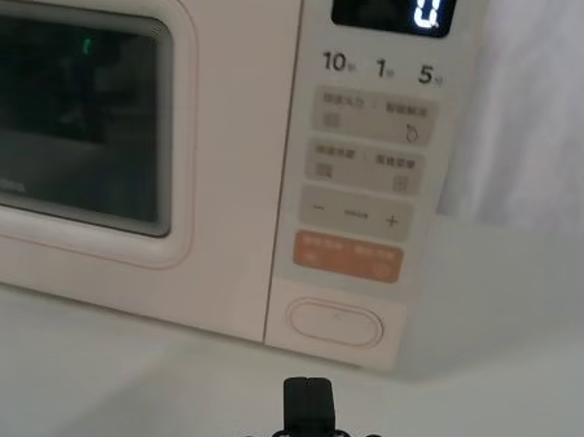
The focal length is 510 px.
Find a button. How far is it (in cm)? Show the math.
Position in the image: (334, 321)
Endpoints: (286, 313), (382, 333)
Span in pixels = √((382 - 286)² + (333 - 313)²) = 98 px
True span ≈ 5.7 cm
Distance = focal length · true span / span in pixels = 510 · 5.7 / 98 = 29.7 cm
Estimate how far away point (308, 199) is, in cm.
27.0
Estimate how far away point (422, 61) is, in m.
0.23
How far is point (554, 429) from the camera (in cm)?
30.1
